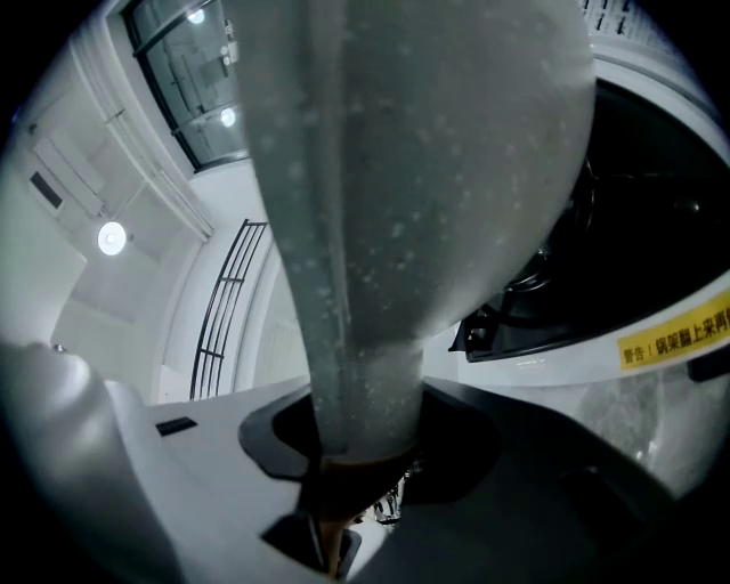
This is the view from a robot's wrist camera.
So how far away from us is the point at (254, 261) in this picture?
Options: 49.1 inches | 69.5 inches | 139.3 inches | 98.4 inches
98.4 inches

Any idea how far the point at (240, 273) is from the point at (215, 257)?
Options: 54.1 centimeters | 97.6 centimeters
97.6 centimeters

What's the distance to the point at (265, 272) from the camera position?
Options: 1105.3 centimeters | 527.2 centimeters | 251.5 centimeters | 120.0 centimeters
251.5 centimeters

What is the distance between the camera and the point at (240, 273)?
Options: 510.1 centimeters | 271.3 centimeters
271.3 centimeters

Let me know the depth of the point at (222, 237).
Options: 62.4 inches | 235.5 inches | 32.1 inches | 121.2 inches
121.2 inches

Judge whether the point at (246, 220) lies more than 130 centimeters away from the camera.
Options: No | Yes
Yes

